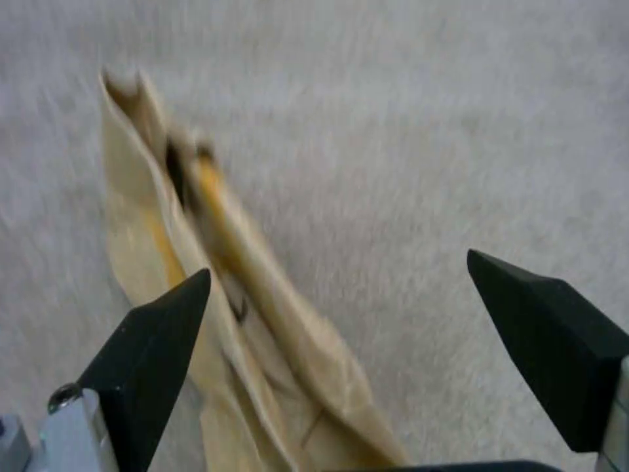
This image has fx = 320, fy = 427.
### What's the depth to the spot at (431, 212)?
The spot at (431, 212) sits about 23.7 centimeters away.

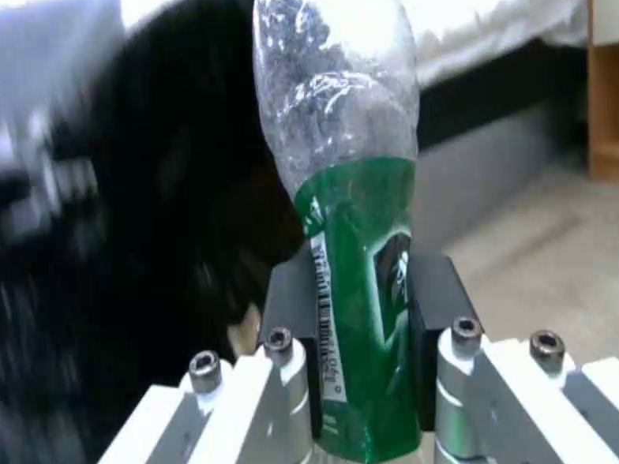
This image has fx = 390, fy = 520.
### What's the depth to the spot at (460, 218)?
The spot at (460, 218) sits about 95.5 centimeters away.

